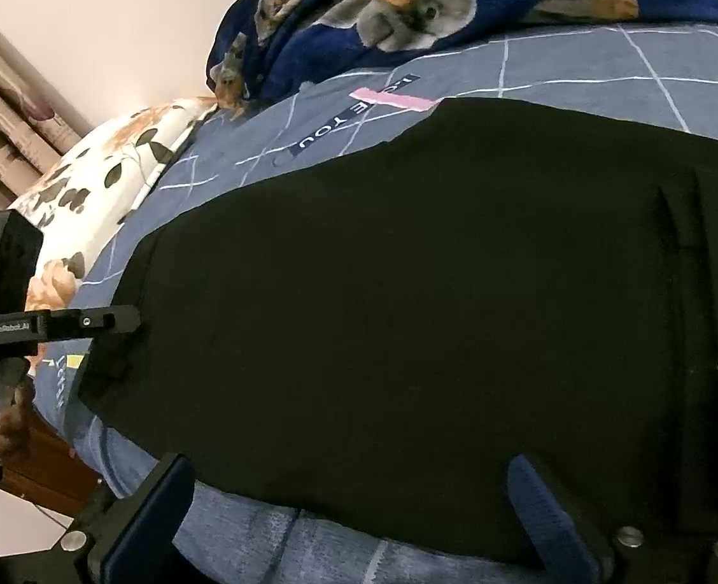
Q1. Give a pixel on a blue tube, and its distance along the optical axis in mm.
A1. I don't see any blue tube in this image.

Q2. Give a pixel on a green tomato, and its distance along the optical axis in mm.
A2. I can't answer that: there isn't a green tomato in the photo.

Q3. So how far away from us is point <443, 67> in this picture?
A3. 328 millimetres.

